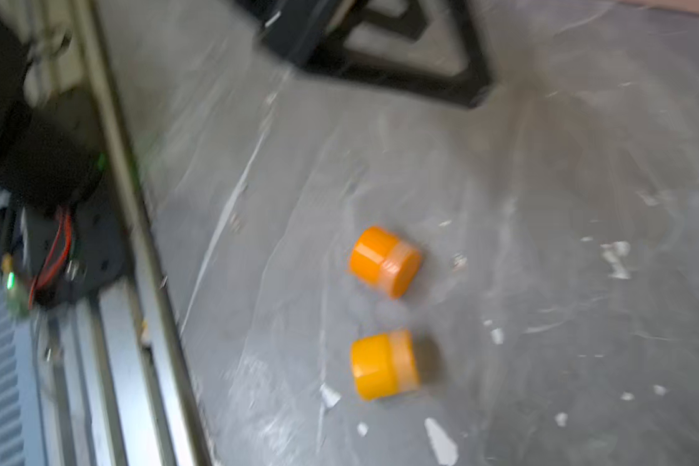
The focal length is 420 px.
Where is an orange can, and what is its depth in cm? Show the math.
Pixel: (386, 260)
Opposite edges: (370, 285), (398, 237)
Span in pixels = √((398 - 370)² + (285 - 237)²) = 56 px
Physical span ≈ 3.3 cm
Distance from the camera = focal length × physical span / span in pixels = 420 × 3.3 / 56 = 24.8 cm
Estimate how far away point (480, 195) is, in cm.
29.9
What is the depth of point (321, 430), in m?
0.25
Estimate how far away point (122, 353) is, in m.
0.28
